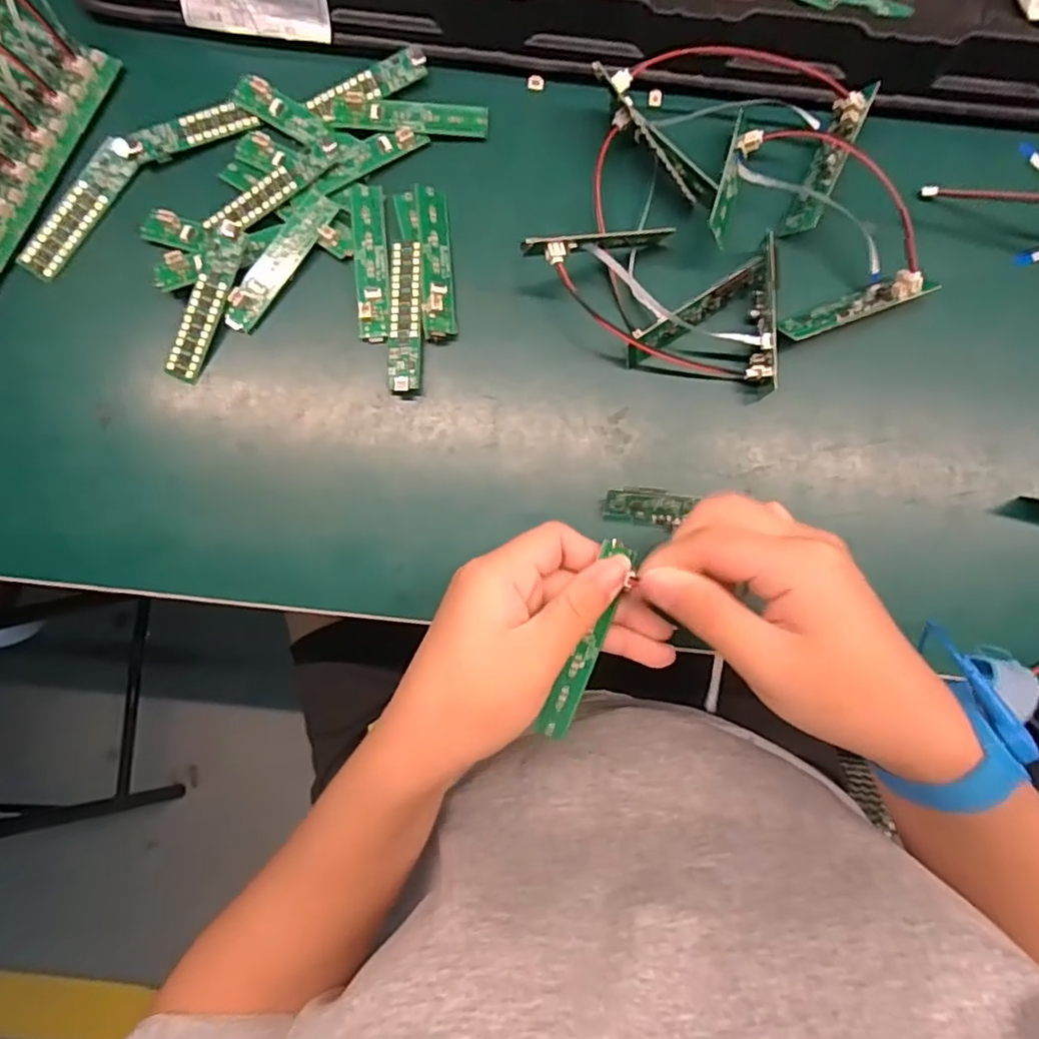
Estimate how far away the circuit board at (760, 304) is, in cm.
32.1
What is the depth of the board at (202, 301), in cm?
32.4
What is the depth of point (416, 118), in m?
0.333
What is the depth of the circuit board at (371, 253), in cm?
33.1
